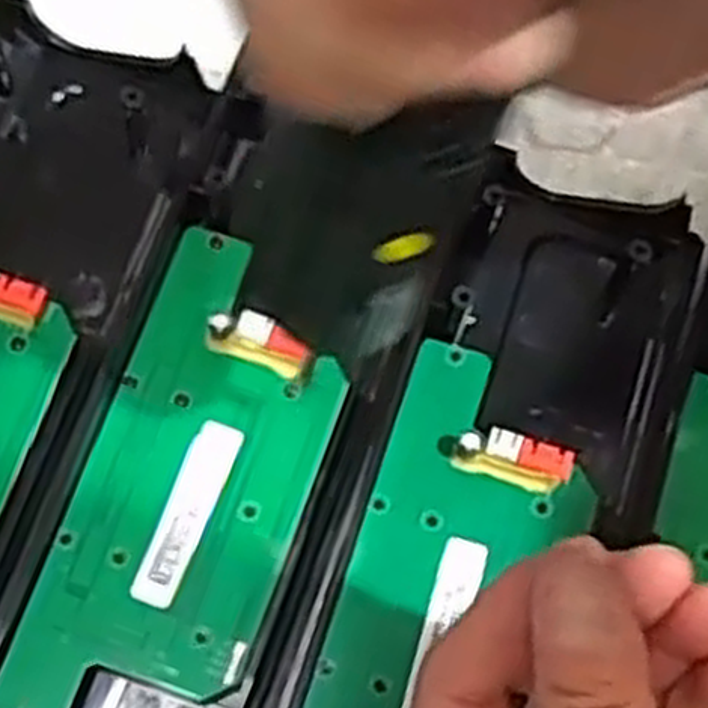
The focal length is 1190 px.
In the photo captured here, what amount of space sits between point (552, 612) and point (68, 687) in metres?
0.132

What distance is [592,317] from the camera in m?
0.342

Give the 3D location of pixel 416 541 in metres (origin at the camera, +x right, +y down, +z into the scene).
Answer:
(0.016, 0.047, 0.296)

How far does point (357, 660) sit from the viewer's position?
28.2 centimetres

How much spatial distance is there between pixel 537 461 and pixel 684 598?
101 millimetres

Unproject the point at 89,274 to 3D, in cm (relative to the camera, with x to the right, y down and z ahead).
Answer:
(-7.0, -2.0, 32.1)

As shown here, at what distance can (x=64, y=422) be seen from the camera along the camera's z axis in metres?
0.303

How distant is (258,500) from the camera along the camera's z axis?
0.296m

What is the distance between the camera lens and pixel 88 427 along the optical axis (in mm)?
301

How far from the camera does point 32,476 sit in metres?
0.297

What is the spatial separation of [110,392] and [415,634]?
99 millimetres

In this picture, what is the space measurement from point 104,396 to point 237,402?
0.111 ft

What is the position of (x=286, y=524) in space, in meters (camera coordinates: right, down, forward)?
(-0.017, 0.043, 0.296)

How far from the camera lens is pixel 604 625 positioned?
19.6 centimetres

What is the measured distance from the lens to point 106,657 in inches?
10.92

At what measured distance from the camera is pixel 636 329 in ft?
1.121

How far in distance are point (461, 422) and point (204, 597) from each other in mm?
80
